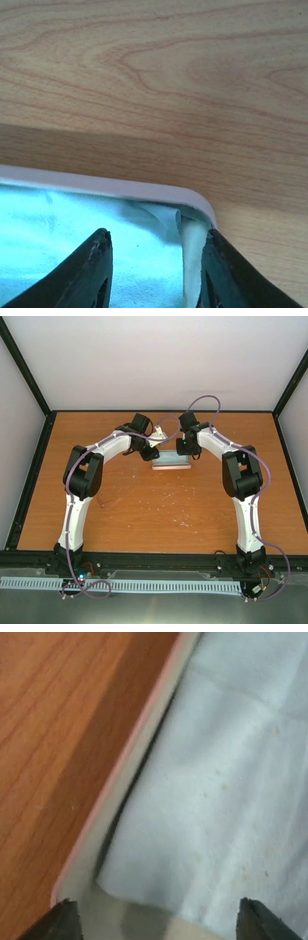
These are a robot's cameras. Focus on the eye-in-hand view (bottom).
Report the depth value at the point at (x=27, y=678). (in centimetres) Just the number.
13.9
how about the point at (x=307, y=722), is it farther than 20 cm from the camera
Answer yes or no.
no
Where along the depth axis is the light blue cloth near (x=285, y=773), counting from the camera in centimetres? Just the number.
12.1
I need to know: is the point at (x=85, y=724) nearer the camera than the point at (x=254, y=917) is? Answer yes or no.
no
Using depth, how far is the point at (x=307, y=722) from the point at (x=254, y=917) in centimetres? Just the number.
6.9
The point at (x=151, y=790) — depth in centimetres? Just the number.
12.0
